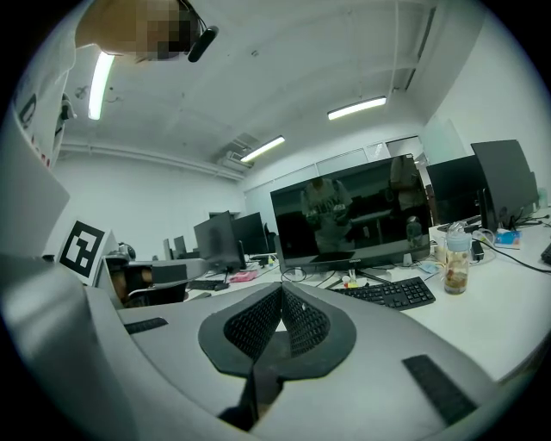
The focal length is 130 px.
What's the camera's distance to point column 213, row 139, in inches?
108.8 inches

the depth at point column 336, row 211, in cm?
47.3 centimetres

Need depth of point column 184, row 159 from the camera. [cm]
228.4 centimetres

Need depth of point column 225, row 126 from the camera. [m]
2.500 metres

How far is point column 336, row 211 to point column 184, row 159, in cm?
317.2 centimetres

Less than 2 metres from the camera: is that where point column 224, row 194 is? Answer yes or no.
no

